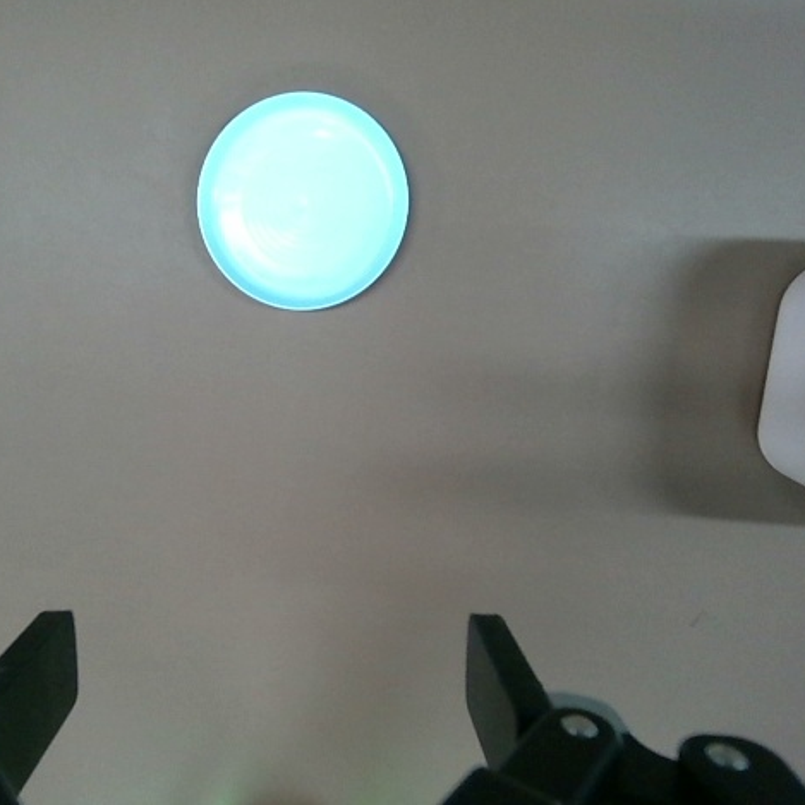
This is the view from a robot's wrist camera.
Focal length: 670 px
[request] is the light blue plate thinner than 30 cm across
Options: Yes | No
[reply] Yes
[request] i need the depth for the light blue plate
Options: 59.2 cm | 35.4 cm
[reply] 59.2 cm
